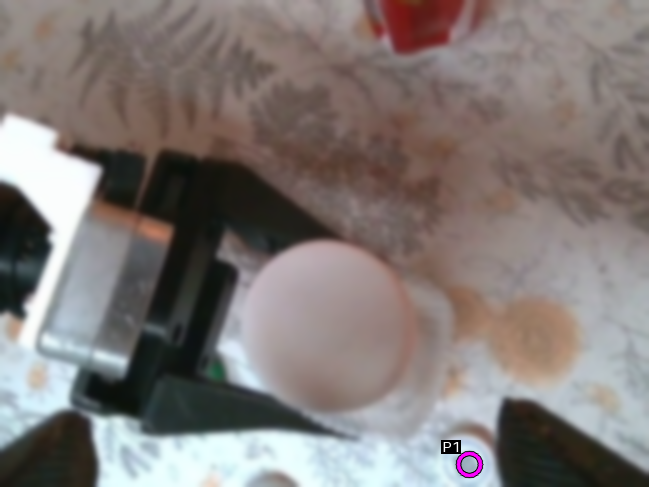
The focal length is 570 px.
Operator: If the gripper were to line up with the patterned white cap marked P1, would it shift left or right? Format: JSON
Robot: {"value": "right"}
